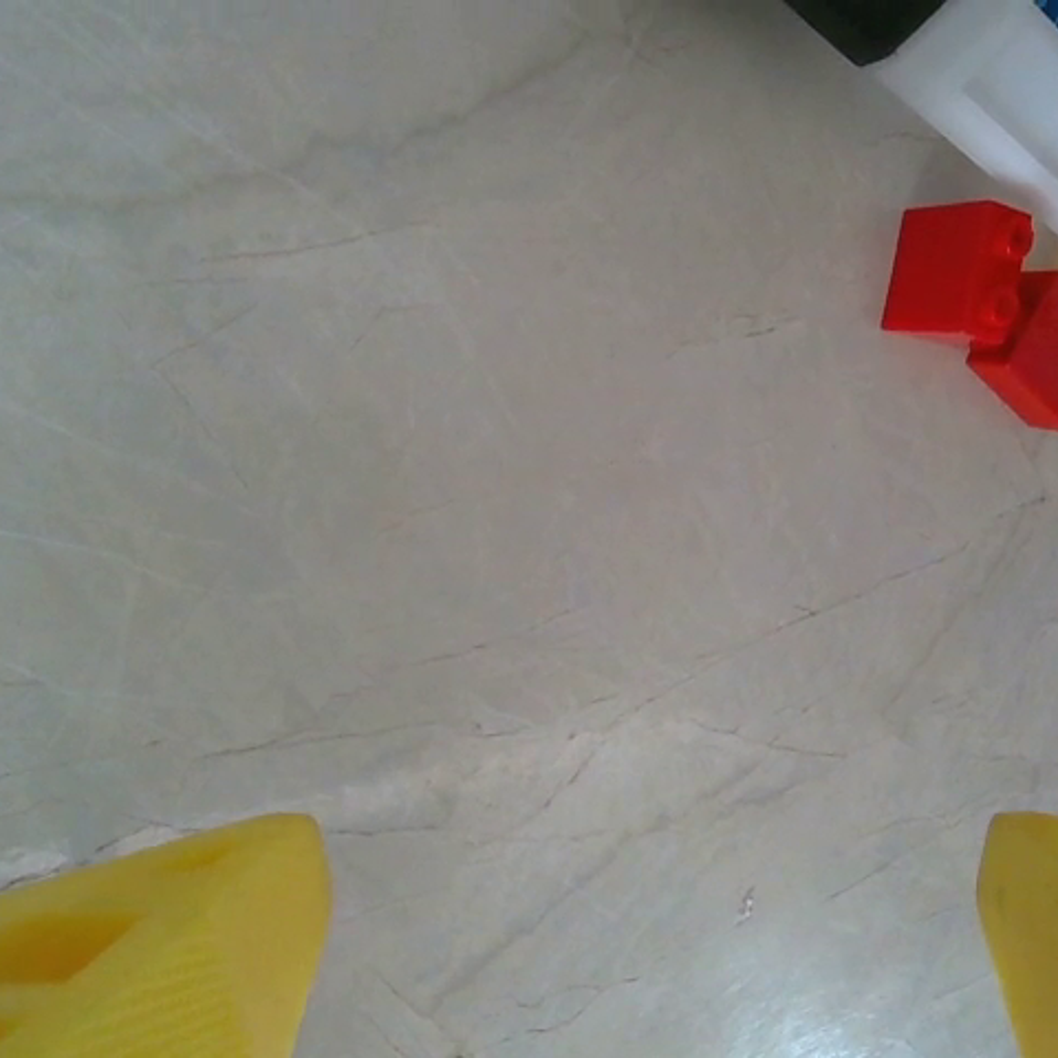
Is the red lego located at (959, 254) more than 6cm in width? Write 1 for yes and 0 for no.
0

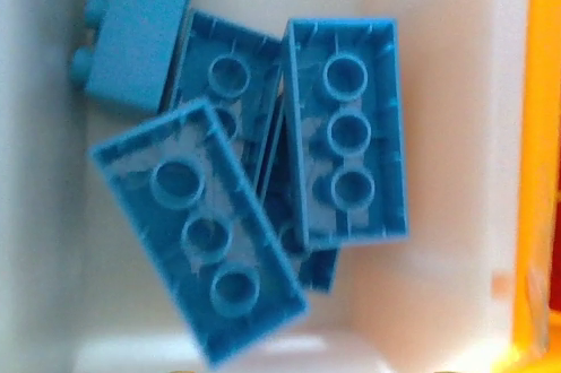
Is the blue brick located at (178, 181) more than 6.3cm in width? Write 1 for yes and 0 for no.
0

